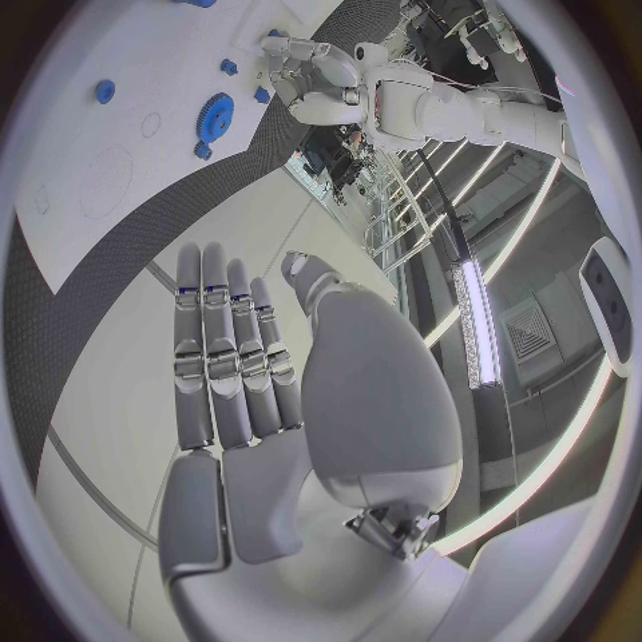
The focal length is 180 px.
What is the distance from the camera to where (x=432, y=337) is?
147.1 cm

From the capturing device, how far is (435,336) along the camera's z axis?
1.455 meters

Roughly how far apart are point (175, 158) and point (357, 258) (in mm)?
1332

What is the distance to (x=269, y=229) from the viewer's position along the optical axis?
1244 mm

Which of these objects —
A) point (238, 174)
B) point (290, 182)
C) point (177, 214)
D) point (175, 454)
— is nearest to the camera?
point (177, 214)

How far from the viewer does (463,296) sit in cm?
52.1

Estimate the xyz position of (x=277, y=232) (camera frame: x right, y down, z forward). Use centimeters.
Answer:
(-27.8, -52.7, 126.8)

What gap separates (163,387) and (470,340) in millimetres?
1456

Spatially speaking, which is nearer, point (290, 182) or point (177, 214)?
point (177, 214)

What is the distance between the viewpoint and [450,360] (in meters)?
2.086

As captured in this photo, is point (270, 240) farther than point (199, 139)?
Yes

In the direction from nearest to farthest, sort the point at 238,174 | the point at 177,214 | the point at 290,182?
the point at 177,214, the point at 238,174, the point at 290,182

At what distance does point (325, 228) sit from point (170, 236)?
1185 mm

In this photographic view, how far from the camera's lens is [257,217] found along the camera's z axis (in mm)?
1206

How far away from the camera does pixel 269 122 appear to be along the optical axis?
0.297 m

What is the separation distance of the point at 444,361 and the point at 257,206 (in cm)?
269.6

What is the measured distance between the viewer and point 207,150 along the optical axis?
7.11 inches

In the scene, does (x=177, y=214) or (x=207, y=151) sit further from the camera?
(x=177, y=214)

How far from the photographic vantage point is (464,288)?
0.521 meters

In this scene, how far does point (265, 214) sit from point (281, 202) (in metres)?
0.147

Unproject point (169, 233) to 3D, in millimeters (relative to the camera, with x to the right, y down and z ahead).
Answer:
(-270, -130, 256)

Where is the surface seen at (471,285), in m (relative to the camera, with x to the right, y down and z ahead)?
(0.564, -0.101, 0.504)

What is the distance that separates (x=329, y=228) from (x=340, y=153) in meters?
0.837
